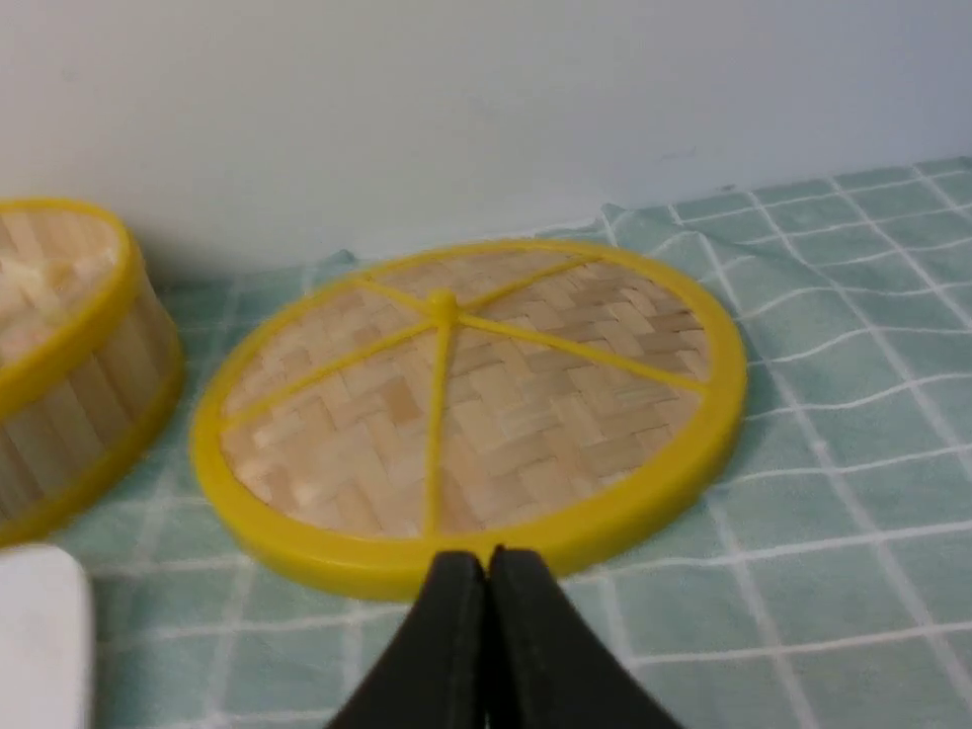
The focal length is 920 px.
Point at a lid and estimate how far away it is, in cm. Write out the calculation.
Pixel: (464, 393)
Edge pixels: (196, 459), (743, 371)
Size in the image = √((743 - 196)² + (459 - 371)²) = 554 px
Real size ≈ 24.2 cm
Depth = focal length × real size / size in the image = 920 × 24.2 / 554 = 40.2 cm
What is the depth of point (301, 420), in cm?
40.7
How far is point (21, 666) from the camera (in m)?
0.35
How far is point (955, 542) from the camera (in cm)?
31.1
